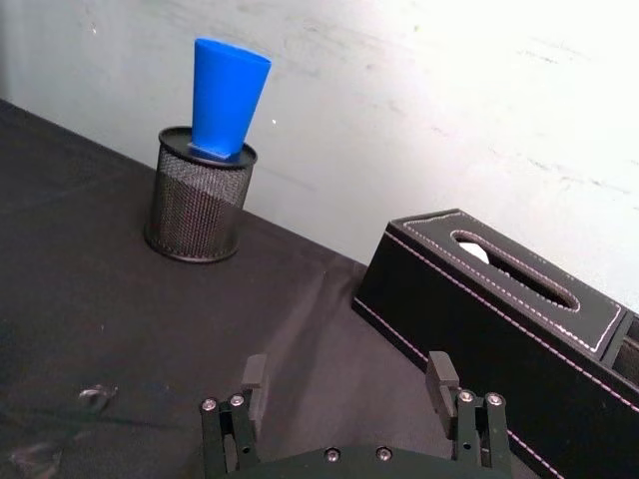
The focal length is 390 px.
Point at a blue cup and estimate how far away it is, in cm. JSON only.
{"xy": [230, 77], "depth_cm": 30.1}
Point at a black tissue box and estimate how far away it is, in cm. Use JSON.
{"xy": [529, 334], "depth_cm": 25.6}
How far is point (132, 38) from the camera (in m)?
0.727
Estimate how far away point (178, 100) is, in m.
0.742
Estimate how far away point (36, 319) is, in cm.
25.1
